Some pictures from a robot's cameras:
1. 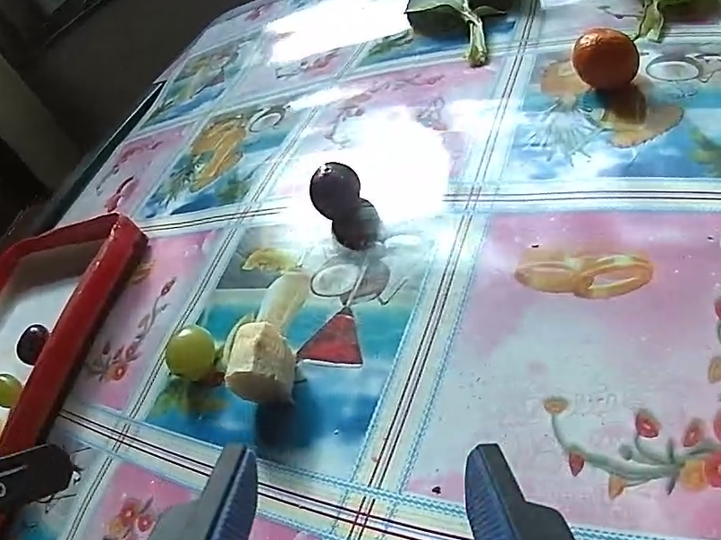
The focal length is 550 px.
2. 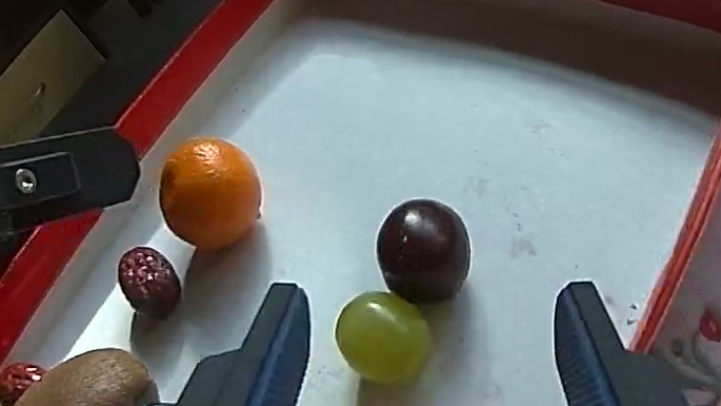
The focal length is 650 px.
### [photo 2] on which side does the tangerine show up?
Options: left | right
left

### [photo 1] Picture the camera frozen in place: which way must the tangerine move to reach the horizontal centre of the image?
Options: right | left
left

